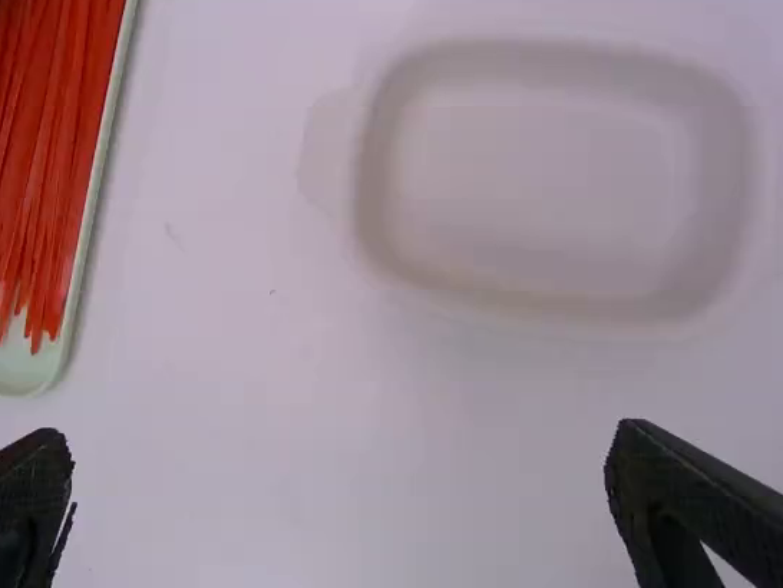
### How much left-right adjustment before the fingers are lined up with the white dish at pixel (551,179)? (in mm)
Looks like 114mm to the right.

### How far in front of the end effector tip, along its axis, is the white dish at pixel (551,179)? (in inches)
I'd say 8.6in.

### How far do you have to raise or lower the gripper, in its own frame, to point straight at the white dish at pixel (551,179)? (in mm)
The gripper should go 25mm down.

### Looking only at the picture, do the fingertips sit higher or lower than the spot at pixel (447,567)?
In the picture, the fingertips appear higher than the spot at pixel (447,567).

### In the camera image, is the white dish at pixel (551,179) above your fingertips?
Yes.

